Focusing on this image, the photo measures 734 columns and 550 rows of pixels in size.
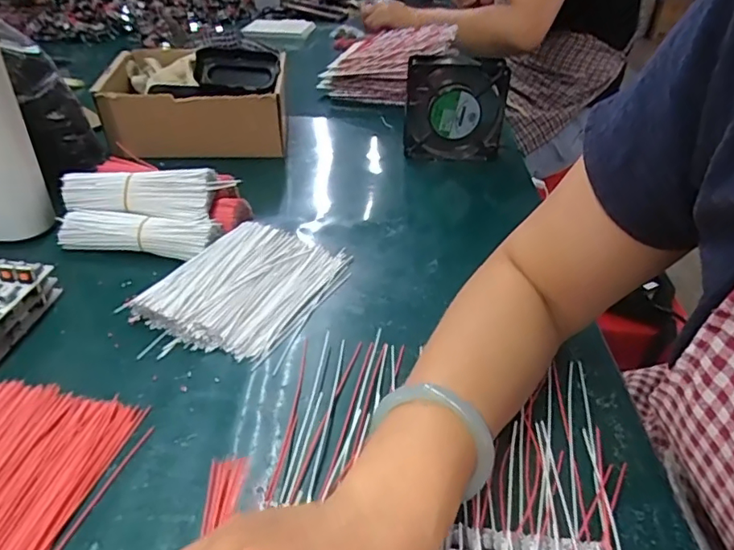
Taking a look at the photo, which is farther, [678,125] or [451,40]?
[451,40]

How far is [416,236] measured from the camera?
559 millimetres

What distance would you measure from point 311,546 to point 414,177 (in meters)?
0.552

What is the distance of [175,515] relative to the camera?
30.5 cm

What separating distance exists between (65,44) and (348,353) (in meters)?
1.011

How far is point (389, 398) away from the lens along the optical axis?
305 millimetres

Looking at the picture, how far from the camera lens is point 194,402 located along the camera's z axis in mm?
375

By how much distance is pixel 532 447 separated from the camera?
1.136 feet

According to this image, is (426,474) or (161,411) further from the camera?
(161,411)

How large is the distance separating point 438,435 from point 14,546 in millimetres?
225

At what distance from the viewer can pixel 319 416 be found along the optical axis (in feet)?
1.201

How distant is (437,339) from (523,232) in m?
0.099

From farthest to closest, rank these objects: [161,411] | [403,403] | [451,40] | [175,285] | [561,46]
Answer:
1. [561,46]
2. [451,40]
3. [175,285]
4. [161,411]
5. [403,403]

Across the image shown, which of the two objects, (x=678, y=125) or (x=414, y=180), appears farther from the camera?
(x=414, y=180)

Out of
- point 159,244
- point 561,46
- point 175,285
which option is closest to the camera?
point 175,285

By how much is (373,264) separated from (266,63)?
354 mm

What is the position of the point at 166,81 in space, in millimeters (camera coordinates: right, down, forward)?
(-265, -255, 722)

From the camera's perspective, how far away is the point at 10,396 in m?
0.349

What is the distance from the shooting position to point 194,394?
38.1 centimetres

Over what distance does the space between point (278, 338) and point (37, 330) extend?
18.6cm

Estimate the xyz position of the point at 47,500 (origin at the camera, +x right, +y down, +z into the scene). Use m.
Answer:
(-0.178, 0.126, 0.305)

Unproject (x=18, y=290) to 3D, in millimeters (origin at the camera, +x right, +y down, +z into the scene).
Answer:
(-263, 12, 415)

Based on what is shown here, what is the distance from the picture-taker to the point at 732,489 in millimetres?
238
